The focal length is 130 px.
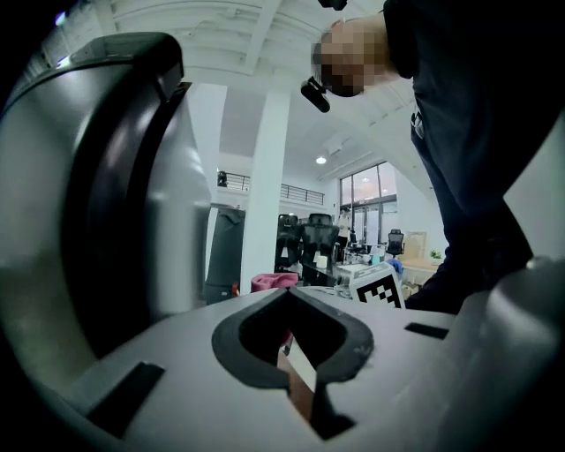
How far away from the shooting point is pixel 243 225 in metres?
1.257

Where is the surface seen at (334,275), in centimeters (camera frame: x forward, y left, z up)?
(88.1, -34.6, -38.4)

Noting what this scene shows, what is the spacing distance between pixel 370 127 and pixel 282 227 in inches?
83.12

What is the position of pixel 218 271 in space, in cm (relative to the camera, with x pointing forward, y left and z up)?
(114.3, 63.3, -46.8)

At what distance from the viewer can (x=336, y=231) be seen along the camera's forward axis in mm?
1644

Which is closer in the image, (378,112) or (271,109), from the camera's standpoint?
(271,109)

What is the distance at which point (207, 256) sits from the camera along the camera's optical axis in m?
1.130

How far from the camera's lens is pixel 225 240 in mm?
1194

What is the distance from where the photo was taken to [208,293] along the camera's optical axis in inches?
42.94

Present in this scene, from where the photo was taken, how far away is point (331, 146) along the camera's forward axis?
207.92 inches

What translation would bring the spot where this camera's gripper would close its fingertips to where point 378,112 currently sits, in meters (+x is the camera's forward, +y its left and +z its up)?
(1.236, -1.319, 1.624)

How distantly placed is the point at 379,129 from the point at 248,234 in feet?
7.724

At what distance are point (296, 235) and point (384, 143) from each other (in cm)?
219.5

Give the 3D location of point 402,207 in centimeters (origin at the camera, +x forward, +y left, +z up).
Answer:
(395.9, -427.4, 55.4)

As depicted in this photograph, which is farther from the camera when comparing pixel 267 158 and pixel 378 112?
pixel 378 112

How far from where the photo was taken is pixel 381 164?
16.584ft

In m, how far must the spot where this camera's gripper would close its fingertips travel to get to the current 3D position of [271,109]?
1.324

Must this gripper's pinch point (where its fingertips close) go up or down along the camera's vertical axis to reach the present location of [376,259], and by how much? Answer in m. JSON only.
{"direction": "down", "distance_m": 0.364}

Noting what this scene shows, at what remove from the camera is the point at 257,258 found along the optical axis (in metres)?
0.866

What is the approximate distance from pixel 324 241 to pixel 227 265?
1.185 meters

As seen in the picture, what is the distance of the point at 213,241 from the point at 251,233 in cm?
56.0

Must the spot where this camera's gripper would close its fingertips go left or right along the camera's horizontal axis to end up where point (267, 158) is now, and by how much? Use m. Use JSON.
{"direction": "left", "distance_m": 0.135}

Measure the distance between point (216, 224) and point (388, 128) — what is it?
8.532ft

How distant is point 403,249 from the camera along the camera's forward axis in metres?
3.229
